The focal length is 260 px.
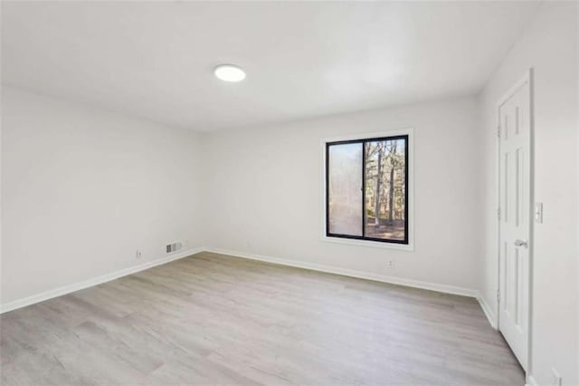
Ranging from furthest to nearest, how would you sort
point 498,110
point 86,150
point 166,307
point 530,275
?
point 86,150
point 166,307
point 498,110
point 530,275

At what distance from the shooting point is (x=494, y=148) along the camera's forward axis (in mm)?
2514

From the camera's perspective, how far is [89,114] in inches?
141

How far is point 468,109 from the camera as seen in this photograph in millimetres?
3174

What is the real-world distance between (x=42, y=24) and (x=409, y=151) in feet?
12.6

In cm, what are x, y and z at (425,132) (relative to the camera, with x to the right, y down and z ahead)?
(181, -80, 342)

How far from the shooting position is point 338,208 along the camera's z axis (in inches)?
165

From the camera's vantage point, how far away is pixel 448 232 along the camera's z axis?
3.32m

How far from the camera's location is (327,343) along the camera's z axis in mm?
2258

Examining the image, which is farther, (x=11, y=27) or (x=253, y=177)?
(x=253, y=177)

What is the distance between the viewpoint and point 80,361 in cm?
203

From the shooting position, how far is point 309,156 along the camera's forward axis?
4281 millimetres

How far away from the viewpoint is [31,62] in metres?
2.34

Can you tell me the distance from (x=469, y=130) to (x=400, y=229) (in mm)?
1535

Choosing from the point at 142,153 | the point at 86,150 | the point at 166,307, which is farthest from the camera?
the point at 142,153

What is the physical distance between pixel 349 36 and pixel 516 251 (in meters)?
2.11

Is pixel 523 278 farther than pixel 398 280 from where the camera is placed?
No

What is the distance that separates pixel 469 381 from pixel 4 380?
3.30 m

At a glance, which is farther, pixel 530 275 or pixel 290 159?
pixel 290 159

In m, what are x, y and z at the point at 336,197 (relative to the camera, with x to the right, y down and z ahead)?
(0.77, 0.08, 4.19)

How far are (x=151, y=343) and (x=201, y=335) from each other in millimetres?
414

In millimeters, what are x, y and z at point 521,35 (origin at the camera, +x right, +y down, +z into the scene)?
(1707, -1154, 1890)

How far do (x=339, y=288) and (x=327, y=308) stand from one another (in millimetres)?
592
